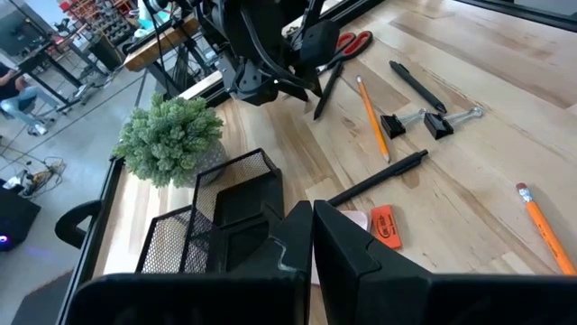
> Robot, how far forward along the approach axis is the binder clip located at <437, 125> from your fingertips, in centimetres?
About 22.6 cm
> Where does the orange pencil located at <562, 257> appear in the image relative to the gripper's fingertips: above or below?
Below
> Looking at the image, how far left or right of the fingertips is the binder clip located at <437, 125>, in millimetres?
Right by 154 mm
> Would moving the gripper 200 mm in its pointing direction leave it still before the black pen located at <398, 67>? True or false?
True
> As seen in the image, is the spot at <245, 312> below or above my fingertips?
Below
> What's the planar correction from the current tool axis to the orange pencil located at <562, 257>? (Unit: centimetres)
Right by 18.4 cm; down by 7.8 cm
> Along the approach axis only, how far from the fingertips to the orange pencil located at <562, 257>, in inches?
About 3.0 in
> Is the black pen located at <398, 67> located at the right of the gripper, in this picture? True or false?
True
